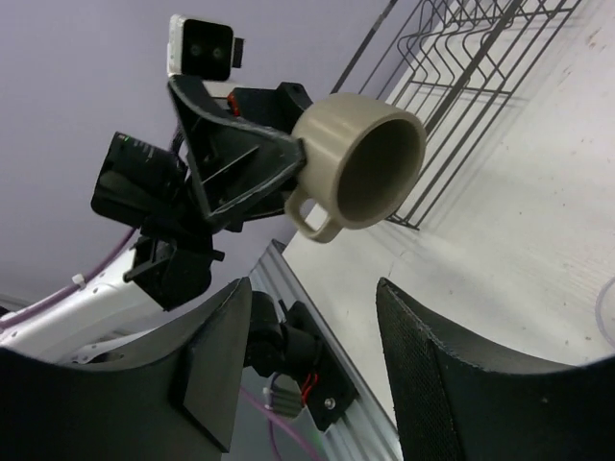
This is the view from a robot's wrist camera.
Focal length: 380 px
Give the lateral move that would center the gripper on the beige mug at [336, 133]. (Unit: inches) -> Just about 0.5in right.
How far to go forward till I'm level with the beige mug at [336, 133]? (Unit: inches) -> Something like 2.8in.
